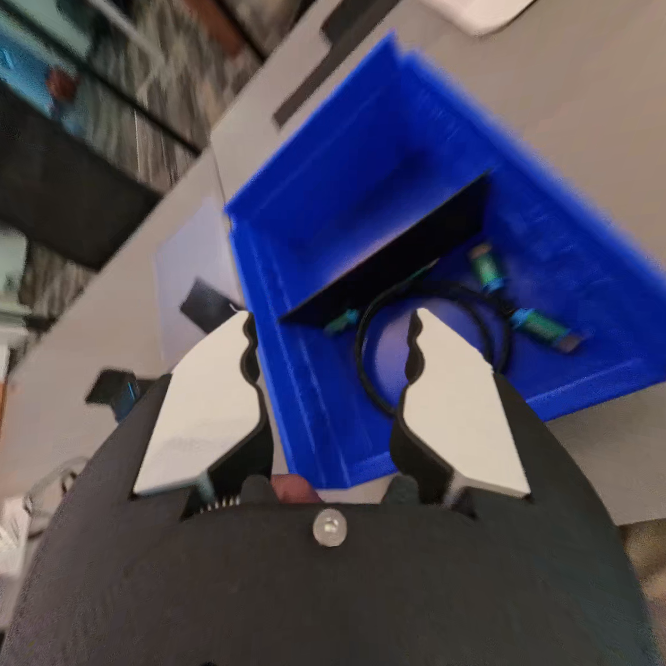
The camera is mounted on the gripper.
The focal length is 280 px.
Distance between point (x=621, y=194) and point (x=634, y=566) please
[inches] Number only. 10.1
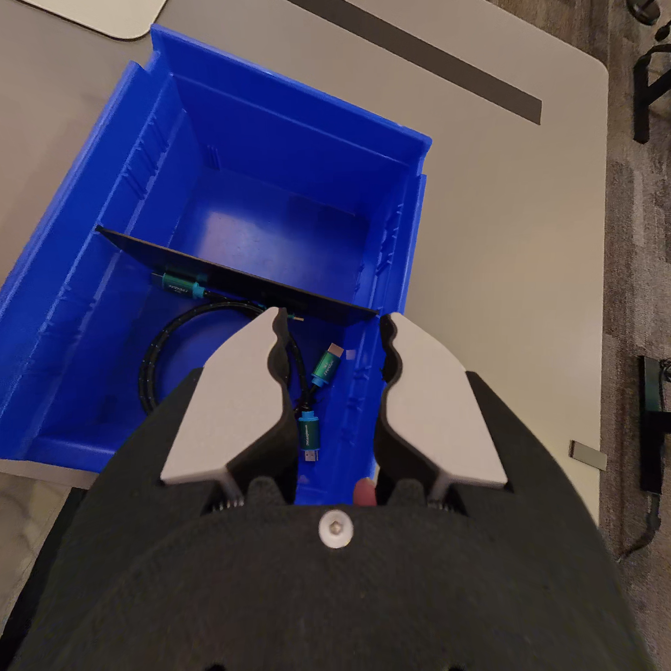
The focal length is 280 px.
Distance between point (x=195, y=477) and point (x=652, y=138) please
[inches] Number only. 105.0
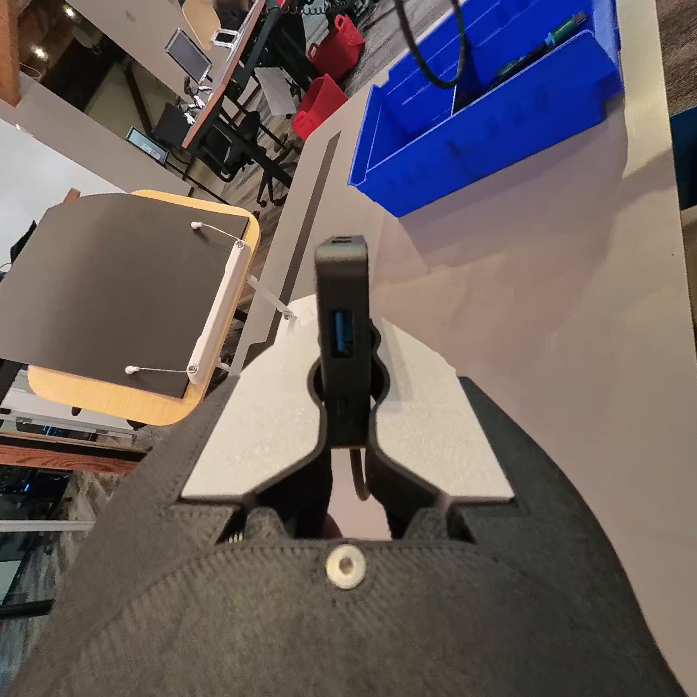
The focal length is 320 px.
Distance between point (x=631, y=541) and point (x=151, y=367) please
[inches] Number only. 19.9
